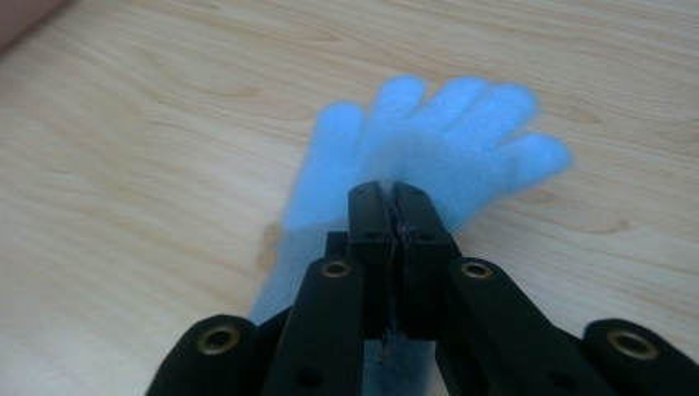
**At what distance from the camera does the point at 569,235 appear?
[1] 2 inches
[2] 5 inches
[3] 3 inches
[4] 7 inches**
4

**Measured from the camera, is the point at 558,266 farther than the point at 437,47?
[1] No
[2] Yes**
1

**please estimate depth for the point at 66,109
[1] 9 inches
[2] 15 inches**
1

**Say the depth of the point at 241,291.
[1] 11 inches
[2] 6 inches**
2

**need distance the point at 66,109 to the point at 241,291
[1] 14 inches
[2] 7 inches
[3] 31 inches**
2

